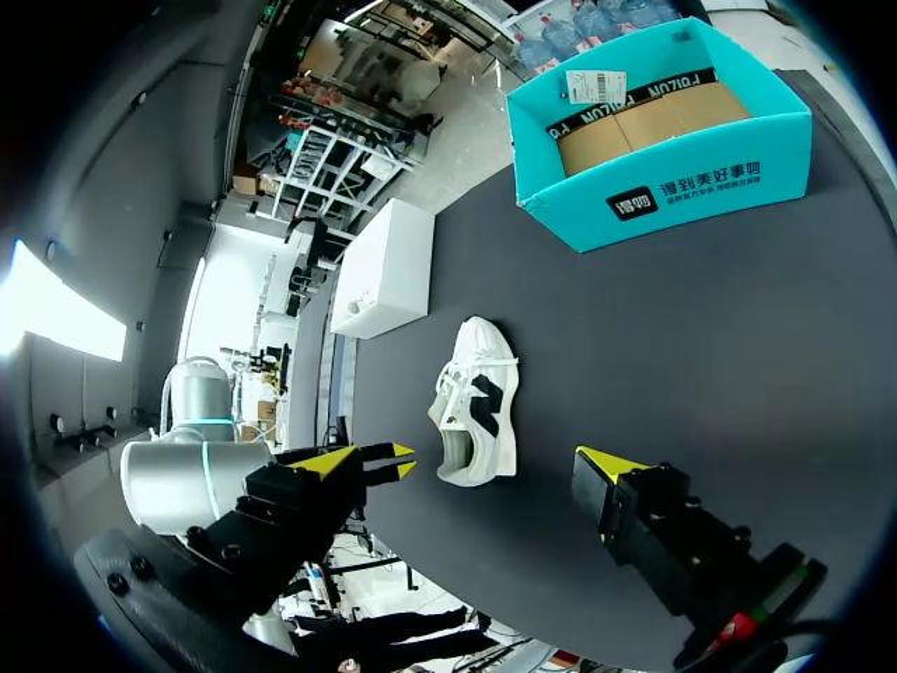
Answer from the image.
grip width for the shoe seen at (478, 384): 0.12 metres
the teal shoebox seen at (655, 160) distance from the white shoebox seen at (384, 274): 0.58 metres
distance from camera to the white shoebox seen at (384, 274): 0.64 metres
